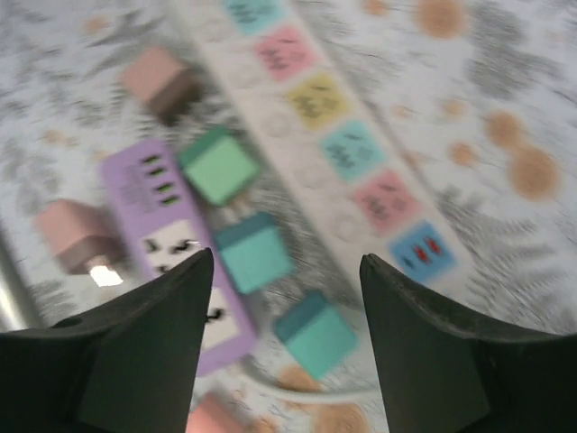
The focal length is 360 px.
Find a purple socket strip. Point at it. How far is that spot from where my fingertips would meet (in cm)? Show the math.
Where the fingertips would meet: pixel (286, 260), depth ≈ 14.9 cm
Purple socket strip: pixel (160, 221), depth ≈ 23.4 cm
Forward = object depth - fingertip depth = 23.4 - 14.9 = 8.5 cm
Right of the fingertips ≈ -8.4 cm
Down from the fingertips ≈ -1.5 cm
Distance = sqrt(forward^2 + right^2 + down^2) = sqrt(8.5^2 + (-8.4)^2 + (-1.5)^2) = 12.0 cm
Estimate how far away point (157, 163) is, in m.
0.239
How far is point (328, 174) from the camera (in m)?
0.238
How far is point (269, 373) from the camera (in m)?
0.252
